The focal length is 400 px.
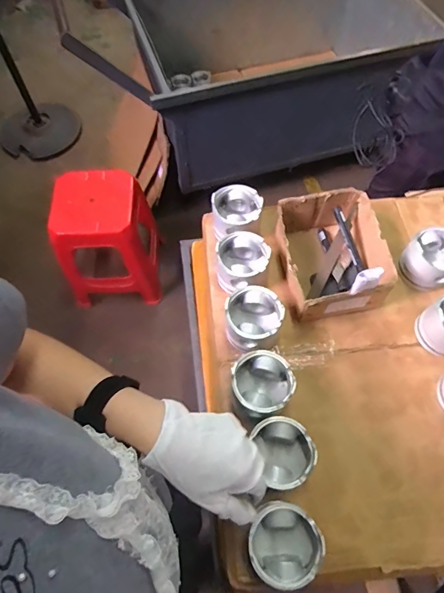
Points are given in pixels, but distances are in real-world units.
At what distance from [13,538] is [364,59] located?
5.411 feet

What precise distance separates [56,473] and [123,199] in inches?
49.98

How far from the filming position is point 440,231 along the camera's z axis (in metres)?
0.708

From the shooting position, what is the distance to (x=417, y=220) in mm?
820

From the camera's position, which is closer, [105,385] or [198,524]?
[105,385]

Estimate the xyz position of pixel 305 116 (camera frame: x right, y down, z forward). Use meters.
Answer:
(0.313, -0.675, 1.488)

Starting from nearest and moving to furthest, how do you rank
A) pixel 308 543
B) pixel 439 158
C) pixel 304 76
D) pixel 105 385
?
pixel 105 385 < pixel 308 543 < pixel 439 158 < pixel 304 76

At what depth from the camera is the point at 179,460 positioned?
369 millimetres

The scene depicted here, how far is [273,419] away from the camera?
0.559 m

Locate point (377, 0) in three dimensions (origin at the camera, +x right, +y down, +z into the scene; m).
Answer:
(0.711, -1.349, 1.809)

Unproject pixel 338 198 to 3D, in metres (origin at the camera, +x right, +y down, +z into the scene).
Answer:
(0.214, -0.180, 0.726)

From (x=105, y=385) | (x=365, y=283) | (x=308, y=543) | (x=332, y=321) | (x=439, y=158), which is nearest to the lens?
(x=105, y=385)

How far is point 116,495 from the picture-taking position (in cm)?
27.4

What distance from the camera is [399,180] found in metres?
1.087

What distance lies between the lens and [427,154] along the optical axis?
994mm

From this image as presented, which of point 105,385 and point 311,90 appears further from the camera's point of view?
point 311,90

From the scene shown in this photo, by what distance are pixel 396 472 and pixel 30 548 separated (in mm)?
533

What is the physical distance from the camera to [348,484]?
23.11 inches

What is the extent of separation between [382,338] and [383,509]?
0.884ft

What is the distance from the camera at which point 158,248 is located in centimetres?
182.4

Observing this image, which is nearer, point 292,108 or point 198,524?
point 198,524

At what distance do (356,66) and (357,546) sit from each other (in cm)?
148.0

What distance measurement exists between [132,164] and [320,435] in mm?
1793
